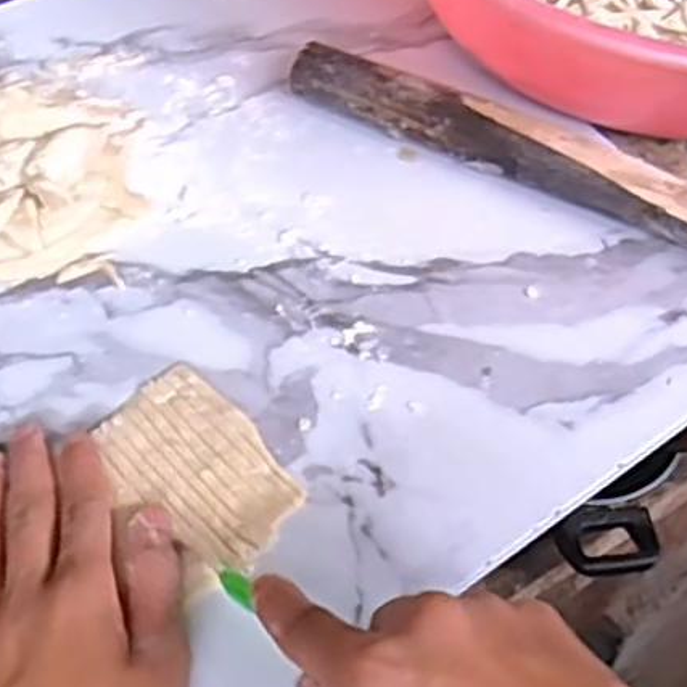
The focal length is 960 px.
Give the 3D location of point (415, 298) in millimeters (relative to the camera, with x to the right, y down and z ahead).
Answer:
(37, -23, 481)

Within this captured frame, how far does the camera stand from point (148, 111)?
0.574 m

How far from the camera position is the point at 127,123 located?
0.569m

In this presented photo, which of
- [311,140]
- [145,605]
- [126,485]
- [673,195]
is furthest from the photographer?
[311,140]

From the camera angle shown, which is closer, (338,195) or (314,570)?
(314,570)

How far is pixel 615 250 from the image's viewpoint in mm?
489

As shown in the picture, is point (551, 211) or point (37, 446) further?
point (551, 211)

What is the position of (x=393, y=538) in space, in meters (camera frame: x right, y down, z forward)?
(0.022, 0.080, 0.411)

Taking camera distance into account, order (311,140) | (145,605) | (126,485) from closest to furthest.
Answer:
(145,605) → (126,485) → (311,140)

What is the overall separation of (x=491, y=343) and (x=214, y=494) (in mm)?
143

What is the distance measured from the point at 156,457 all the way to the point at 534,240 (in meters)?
0.216

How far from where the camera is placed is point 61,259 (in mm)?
506

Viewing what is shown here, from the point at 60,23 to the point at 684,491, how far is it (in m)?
0.616

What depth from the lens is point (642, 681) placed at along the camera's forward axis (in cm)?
117.2

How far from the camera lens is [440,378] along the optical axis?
17.84 inches

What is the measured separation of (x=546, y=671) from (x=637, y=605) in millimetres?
797

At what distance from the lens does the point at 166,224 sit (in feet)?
1.709

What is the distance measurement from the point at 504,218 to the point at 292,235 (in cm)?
11.4

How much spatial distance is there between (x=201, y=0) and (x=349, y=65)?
0.159 metres

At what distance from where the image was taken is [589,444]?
0.427 m

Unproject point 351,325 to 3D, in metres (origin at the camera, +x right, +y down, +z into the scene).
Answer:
(0.005, -0.009, 0.475)

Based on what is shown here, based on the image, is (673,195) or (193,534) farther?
(673,195)

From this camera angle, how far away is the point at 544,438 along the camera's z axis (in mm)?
429
